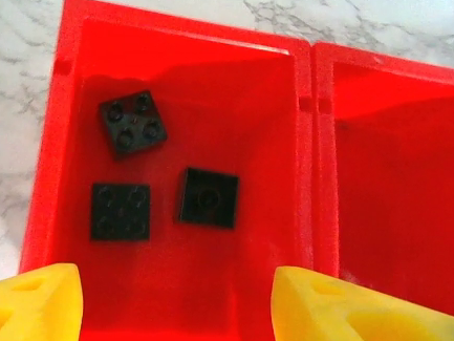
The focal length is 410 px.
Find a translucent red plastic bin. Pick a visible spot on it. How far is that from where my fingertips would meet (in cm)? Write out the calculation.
Where the fingertips would meet: at (177, 286), depth ≈ 9.5 cm
Translucent red plastic bin: at (176, 325), depth ≈ 23.2 cm
Forward = object depth - fingertip depth = 23.2 - 9.5 = 13.7 cm
Right of the fingertips ≈ 0.1 cm
Down from the fingertips ≈ 6.5 cm
Distance = sqrt(forward^2 + right^2 + down^2) = sqrt(13.7^2 + 0.1^2 + 6.5^2) = 15.2 cm
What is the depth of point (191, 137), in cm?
25.8
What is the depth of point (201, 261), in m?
0.24
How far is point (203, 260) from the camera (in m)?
0.24
